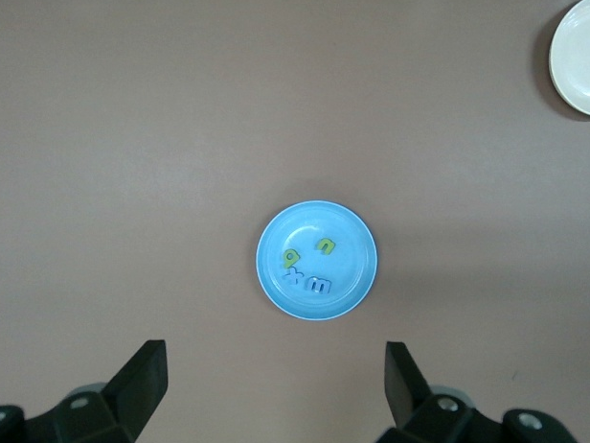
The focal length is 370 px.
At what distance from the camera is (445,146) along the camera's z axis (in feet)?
2.067

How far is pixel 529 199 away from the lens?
2.083 ft

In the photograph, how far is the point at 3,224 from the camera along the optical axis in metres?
0.637

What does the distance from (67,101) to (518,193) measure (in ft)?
2.582

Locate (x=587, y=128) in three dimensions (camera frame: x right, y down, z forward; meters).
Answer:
(0.503, -0.159, 0.628)

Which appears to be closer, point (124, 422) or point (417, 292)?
point (124, 422)

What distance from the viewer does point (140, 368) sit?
0.126 m

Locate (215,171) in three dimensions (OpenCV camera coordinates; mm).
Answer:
(-136, -85, 632)

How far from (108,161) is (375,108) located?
463 mm

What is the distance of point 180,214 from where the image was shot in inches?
25.04

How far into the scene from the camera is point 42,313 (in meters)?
0.646

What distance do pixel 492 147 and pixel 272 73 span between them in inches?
15.60

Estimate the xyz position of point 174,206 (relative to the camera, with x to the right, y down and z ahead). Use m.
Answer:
(-0.205, -0.025, 0.635)

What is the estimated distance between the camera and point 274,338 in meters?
0.648

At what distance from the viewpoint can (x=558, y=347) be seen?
649 millimetres

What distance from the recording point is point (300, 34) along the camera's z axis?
62.1cm

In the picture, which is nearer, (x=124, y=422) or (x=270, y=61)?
(x=124, y=422)

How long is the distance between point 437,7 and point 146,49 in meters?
0.495

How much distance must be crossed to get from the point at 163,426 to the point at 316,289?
37.0cm

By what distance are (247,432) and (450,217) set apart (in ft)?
1.714
